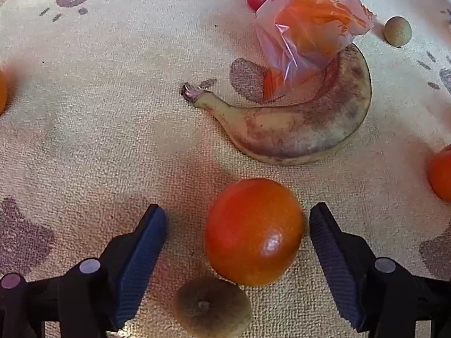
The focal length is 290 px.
object width the large orange (centimeters)	4
deeper object, the spotted banana vs the small round brown fruit located at (x=396, y=30)	small round brown fruit
the small round brown fruit located at (x=396, y=30) / the brown kiwi-like fruit located at (x=212, y=308) distance (centimeters)	25
